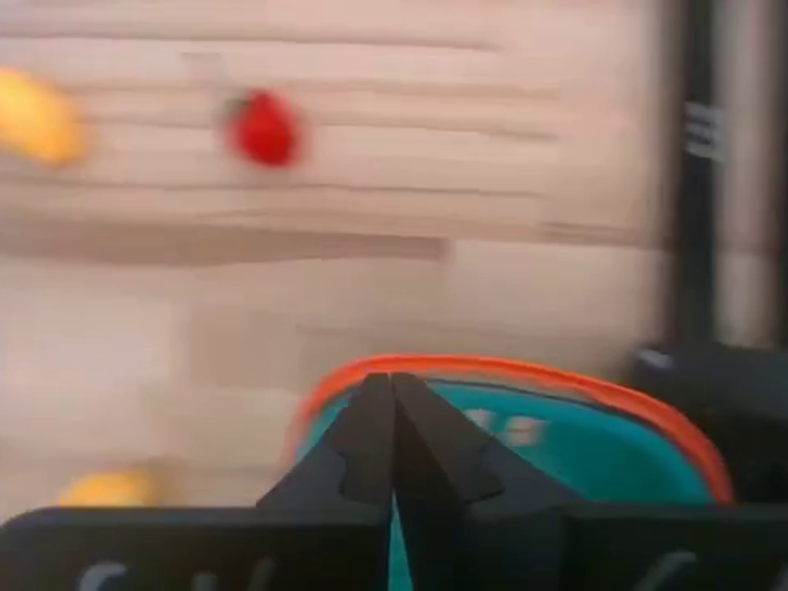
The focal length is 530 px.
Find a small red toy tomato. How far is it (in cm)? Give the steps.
Position in the image: (266, 133)
Edges: (264, 91), (264, 164)
Size in pixels = 164 - 91 = 73 px
Physical size: about 4.0 cm
Distance from the camera = focal length * physical size / size in pixels = 530 * 4.0 / 73 = 29.0 cm
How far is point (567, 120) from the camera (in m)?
0.306
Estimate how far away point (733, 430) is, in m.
0.249
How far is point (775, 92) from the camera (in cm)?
28.6
